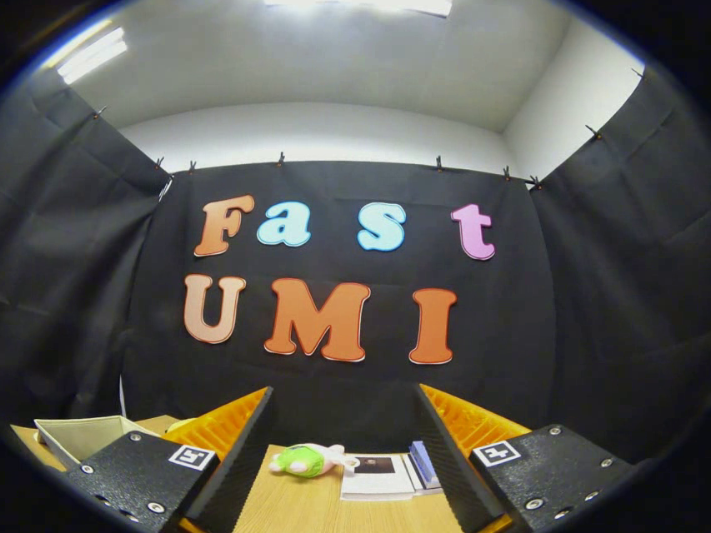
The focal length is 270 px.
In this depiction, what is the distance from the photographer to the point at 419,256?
1.039m

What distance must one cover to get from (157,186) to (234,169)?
1.638 feet

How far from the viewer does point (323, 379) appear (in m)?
0.853

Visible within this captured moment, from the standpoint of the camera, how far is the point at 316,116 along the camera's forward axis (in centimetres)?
206.0

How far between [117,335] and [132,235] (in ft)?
1.874

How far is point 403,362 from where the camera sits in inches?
34.32

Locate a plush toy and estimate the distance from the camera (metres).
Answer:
(307, 460), 0.468 metres

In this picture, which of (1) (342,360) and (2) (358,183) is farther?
(2) (358,183)

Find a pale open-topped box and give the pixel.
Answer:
(84, 435)

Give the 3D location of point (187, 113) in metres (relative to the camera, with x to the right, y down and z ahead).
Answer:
(-1.820, -1.973, 2.131)

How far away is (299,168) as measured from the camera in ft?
4.212

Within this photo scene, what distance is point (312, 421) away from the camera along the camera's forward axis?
0.783m

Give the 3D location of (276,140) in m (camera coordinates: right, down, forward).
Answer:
(-0.616, -1.155, 1.892)

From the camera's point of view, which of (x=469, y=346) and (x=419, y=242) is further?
(x=419, y=242)

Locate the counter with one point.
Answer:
(305, 523)

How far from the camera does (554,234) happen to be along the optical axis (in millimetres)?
987

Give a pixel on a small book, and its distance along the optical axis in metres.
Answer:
(423, 464), 0.461 metres

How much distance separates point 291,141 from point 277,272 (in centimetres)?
145.6

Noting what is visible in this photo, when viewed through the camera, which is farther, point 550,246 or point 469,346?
point 550,246

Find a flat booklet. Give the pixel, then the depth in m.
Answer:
(378, 474), 0.483 m

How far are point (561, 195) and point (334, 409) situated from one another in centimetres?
141.1

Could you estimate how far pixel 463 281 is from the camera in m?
0.994
